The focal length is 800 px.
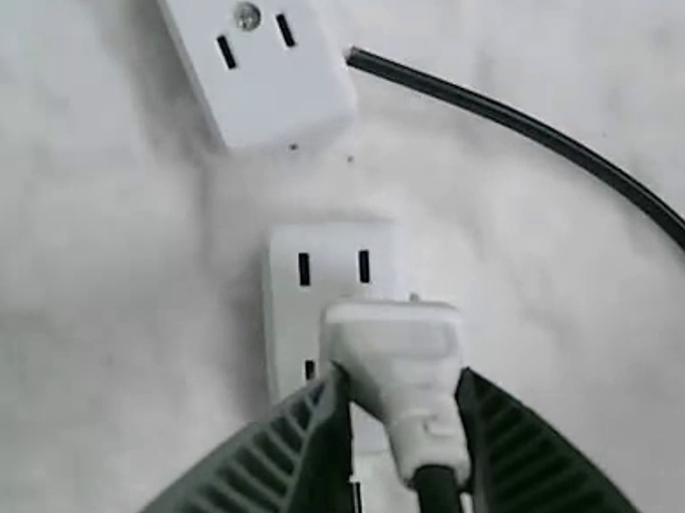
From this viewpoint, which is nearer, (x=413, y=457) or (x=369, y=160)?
(x=413, y=457)

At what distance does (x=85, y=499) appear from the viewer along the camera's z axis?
7.25 inches

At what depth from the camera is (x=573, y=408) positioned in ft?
0.623

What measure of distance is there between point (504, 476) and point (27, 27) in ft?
0.444

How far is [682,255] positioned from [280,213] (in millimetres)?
96

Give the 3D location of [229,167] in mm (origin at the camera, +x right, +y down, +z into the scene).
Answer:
(-25, -20, 177)

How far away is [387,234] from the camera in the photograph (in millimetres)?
171

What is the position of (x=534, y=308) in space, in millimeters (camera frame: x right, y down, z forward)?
(46, 12, 187)

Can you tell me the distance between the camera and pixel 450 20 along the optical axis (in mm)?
179

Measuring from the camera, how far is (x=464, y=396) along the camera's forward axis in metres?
0.122

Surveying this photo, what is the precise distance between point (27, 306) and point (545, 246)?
0.117 meters

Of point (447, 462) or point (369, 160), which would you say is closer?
point (447, 462)

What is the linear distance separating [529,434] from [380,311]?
0.033m

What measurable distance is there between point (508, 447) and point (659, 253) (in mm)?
99

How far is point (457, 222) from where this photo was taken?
183 millimetres

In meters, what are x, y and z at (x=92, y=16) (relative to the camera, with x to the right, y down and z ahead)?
(-0.053, -0.051, 0.172)

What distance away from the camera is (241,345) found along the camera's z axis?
7.12 inches

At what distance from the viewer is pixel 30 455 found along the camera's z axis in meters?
0.183

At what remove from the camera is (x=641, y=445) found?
0.629ft

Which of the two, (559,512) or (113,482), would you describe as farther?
(113,482)

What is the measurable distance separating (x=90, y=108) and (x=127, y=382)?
0.061m
